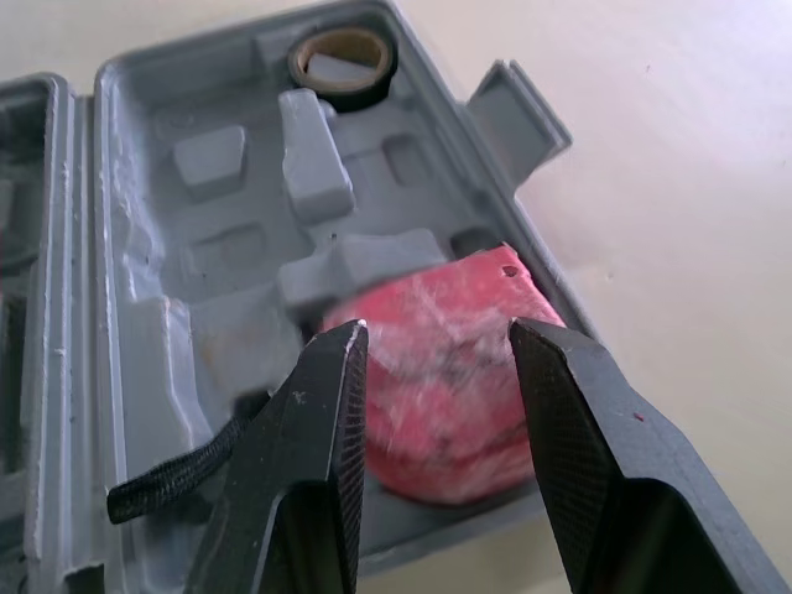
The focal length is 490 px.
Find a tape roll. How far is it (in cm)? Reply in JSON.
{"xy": [359, 46], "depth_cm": 19.3}
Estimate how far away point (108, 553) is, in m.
0.101
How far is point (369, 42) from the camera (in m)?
0.191
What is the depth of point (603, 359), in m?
0.075
